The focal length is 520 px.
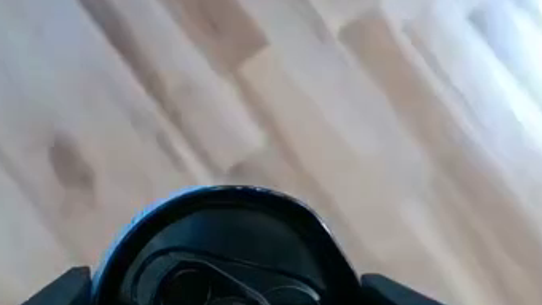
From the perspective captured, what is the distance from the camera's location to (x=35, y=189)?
28.2 centimetres

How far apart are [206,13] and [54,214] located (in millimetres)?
162

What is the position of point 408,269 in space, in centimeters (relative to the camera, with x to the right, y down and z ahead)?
(8.7, 7.6, 34.4)

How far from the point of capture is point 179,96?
1.064 feet

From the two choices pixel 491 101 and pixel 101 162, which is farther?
pixel 491 101

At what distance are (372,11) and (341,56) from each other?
0.043 m

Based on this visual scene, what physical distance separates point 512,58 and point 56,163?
0.330m

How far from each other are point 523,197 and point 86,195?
296mm

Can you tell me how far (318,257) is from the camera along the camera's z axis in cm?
10.0

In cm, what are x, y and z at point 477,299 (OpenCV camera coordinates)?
(13.3, 9.7, 35.4)

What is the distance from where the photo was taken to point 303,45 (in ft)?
1.185

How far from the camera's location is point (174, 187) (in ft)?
1.012

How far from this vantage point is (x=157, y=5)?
33.5 cm

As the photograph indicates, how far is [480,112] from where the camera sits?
39.2 cm

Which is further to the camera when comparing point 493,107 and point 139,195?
point 493,107

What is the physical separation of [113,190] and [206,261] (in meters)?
0.218

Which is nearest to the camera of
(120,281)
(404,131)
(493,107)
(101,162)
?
(120,281)

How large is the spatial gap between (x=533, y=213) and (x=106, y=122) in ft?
0.971

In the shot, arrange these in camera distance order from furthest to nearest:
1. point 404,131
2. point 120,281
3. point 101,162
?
point 404,131 → point 101,162 → point 120,281

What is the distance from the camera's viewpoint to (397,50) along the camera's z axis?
383 mm

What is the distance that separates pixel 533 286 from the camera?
369 mm

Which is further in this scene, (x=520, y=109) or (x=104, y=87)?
(x=520, y=109)

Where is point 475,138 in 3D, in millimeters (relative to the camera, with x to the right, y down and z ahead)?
(139, -8, 385)
